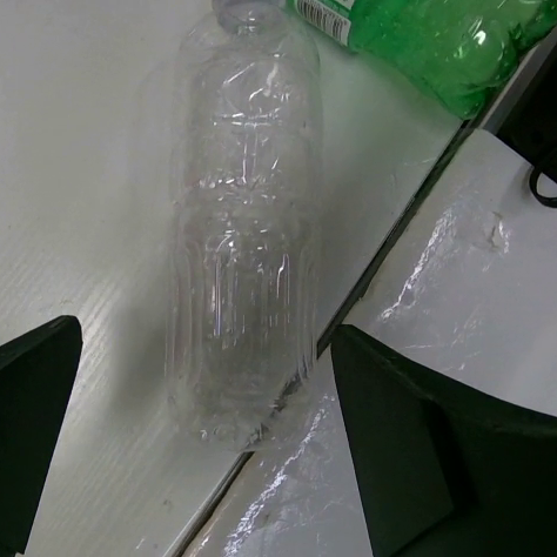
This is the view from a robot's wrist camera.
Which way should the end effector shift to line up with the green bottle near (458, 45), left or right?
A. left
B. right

B

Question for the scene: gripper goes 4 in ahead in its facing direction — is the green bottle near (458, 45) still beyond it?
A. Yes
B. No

A

